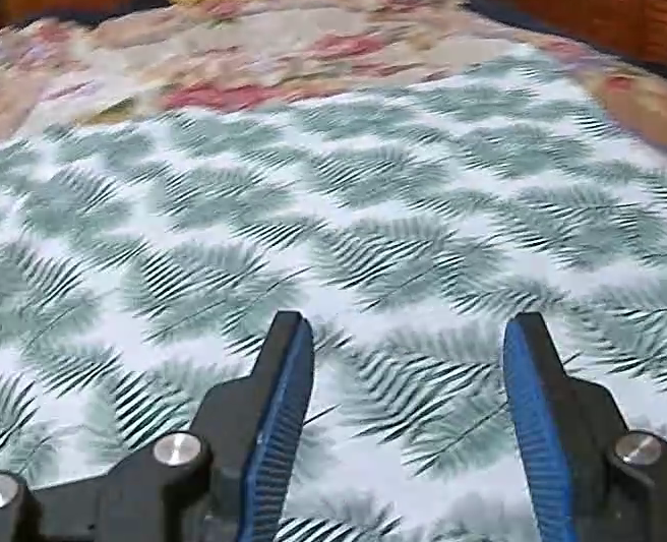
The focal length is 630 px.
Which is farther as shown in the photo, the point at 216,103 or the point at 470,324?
the point at 216,103

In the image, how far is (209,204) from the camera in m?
0.744

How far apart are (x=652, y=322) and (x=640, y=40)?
32.77 inches

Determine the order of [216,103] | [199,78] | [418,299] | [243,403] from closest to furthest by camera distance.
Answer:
[243,403] → [418,299] → [216,103] → [199,78]

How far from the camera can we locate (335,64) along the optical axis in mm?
1175

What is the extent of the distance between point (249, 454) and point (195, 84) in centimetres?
117.2

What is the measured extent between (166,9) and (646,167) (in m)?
1.335

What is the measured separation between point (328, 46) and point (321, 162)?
23.42 inches

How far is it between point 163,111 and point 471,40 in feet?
2.124

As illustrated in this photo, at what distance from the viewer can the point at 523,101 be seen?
0.903 m

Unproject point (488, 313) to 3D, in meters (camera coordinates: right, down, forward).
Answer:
(0.132, 0.038, 0.526)

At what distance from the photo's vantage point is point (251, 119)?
0.972 m

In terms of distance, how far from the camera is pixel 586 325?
48.8cm

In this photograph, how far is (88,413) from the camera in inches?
18.75

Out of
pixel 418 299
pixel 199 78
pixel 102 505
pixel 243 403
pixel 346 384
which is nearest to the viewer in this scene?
pixel 102 505

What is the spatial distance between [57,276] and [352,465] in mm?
408

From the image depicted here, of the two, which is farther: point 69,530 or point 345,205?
point 345,205

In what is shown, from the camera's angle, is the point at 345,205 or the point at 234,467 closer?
the point at 234,467

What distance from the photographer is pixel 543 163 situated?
74.5 cm

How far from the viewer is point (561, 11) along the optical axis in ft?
4.267

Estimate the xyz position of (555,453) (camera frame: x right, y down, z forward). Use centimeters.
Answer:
(3.3, 2.9, 8.8)

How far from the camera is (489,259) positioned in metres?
0.593

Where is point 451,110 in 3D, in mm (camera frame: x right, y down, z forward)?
(180, -245, 922)
